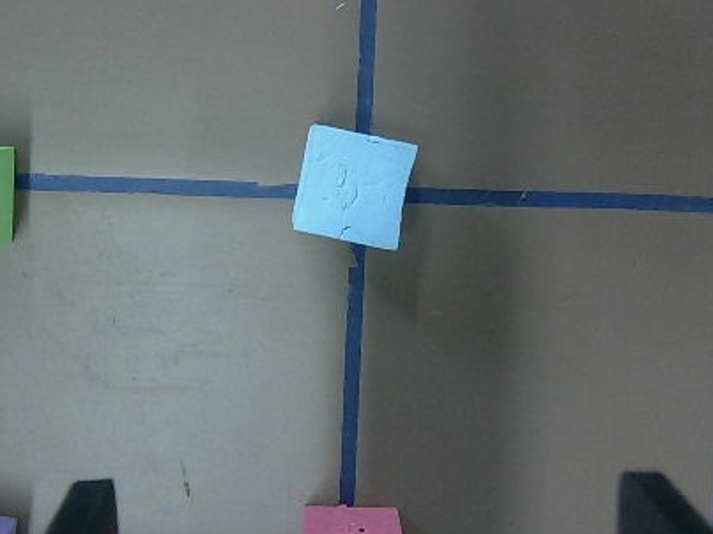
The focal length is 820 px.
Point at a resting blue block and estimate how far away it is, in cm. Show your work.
Location: (354, 174)
Edges: (343, 238), (364, 134)
Apparent size = sqrt((364 - 343)^2 + (238 - 134)^2) = 106 px
Real size ≈ 6.0 cm
Distance = focal length * real size / apparent size = 820 * 6.0 / 106 = 46.4 cm
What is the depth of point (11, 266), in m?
0.52
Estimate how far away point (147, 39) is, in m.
0.51
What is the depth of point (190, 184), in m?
0.51
